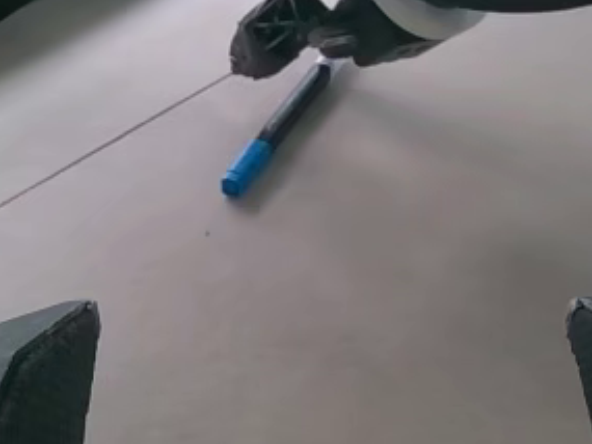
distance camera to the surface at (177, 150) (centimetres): 36.8
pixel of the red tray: Not in the image
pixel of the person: Person not visible
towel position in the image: No towel visible
